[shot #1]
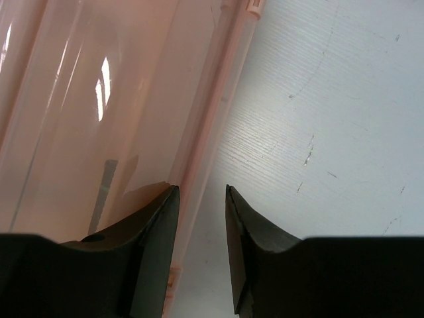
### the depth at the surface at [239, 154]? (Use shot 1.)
11.3 in.

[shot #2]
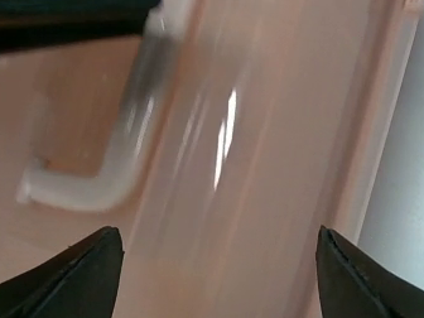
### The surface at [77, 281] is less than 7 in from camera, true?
Yes.

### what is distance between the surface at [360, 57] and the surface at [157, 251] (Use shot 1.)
11.8 in.

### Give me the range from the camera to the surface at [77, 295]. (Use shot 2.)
4.3 in.

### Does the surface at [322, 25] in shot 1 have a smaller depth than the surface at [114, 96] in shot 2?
No.

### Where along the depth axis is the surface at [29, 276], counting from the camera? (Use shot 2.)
4.1 in.

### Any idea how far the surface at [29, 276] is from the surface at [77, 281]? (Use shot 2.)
0.4 in.

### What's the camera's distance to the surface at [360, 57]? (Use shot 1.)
11.0 in.

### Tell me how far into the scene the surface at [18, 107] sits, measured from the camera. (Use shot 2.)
9.3 in.

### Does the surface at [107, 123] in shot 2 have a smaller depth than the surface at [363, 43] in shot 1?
Yes.

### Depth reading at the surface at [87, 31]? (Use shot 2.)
7.9 in.

